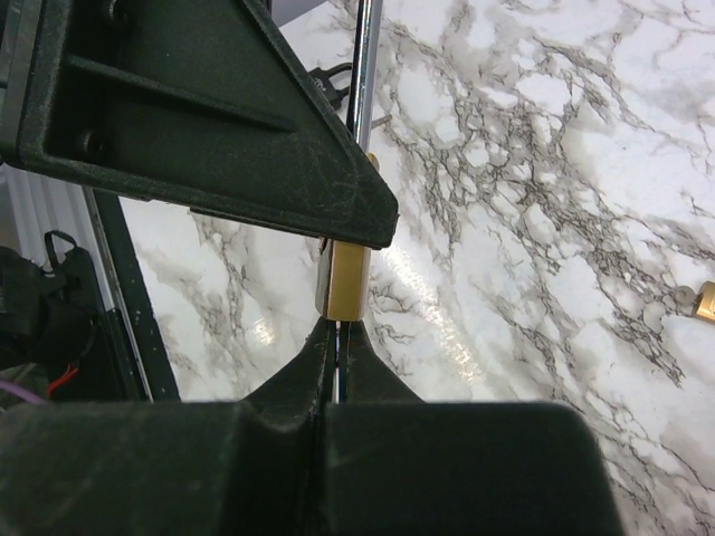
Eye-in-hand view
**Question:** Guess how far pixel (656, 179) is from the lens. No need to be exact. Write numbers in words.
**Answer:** Thirty-nine centimetres

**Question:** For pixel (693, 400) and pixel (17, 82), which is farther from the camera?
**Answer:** Pixel (693, 400)

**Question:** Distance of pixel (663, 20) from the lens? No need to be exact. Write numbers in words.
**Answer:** Forty-four centimetres

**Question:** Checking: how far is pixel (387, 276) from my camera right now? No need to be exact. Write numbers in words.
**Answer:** Forty-one centimetres

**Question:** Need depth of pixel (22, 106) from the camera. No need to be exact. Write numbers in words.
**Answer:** Nine centimetres

